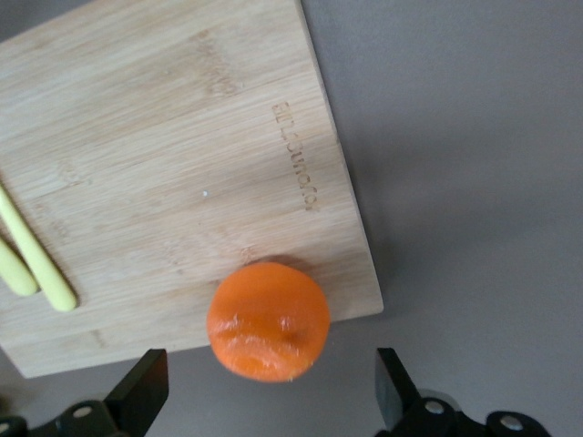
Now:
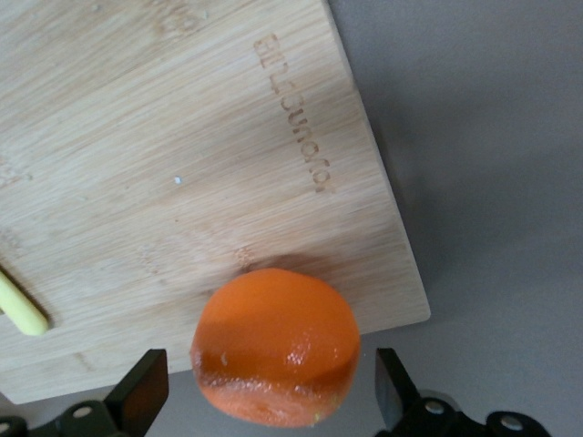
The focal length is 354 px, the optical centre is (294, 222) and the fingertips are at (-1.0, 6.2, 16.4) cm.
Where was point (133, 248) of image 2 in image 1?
[161, 242]
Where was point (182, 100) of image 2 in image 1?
[218, 138]
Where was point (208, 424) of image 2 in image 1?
[201, 407]
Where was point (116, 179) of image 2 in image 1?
[157, 189]
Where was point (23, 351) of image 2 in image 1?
[46, 327]
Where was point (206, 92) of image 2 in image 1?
[235, 134]
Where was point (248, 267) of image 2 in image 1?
[249, 263]
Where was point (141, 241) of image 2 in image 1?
[168, 238]
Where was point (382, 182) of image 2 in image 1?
[352, 206]
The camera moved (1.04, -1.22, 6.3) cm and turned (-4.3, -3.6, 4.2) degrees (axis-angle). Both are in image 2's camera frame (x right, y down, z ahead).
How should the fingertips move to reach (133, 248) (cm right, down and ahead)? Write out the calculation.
Match in image 1: (161, 242)
Lens distortion: small
Without the rotation = (161, 242) rotated by (4.3, 3.6, -4.2) degrees = (187, 224)
Parallax in x = 187 − 133 = 54 px
Pixels from centre = 187 − 294 = -107 px
Depth = (focal length × move right − pixels from centre × move ahead) ÷ parallax = (354 × 1.04 − (-107) × 6.3) ÷ 54 = (368.16 − (-674.1)) ÷ 54 = 1042.26 ÷ 54 = 19.3 cm
Right of the camera = (x − centre x) × depth ÷ focal length = (133 − 294) × 19.3 ÷ 354 = -8.8 cm
Down from the camera = (y − centre y) × depth ÷ focal length = (248 − 222) × 19.3 ÷ 354 = 1.4 cm
Offset = (right, down, depth) − fingertips = (-8.8, 1.4, 19.3) − (-1.0, 6.2, 16.4) = (-7.8, -4.8, 2.9) cm
Between the fingers? no
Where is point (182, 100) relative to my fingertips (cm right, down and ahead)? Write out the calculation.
Match in image 1: (218, 138)
Lens distortion: small
Without the rotation = (218, 138) rotated by (4.3, 3.6, -4.2) degrees = (233, 116)
Parallax in x = 233 − 182 = 51 px
Pixels from centre = 233 − 294 = -61 px
Depth = (focal length × move right − pixels from centre × move ahead) ÷ parallax = (354 × 1.04 − (-61) × 6.3) ÷ 51 = (368.16 − (-384.3)) ÷ 51 = 752.46 ÷ 51 = 14.8 cm
Right of the camera = (x − centre x) × depth ÷ focal length = (182 − 294) × 14.8 ÷ 354 = -4.7 cm
Down from the camera = (y − centre y) × depth ÷ focal length = (100 − 222) × 14.8 ÷ 354 = -5.1 cm
Offset = (right, down, depth) − fingertips = (-4.7, -5.1, 14.8) − (-1.0, 6.2, 16.4) = (-3.7, -11.3, -1.6) cm
Between the fingers? no
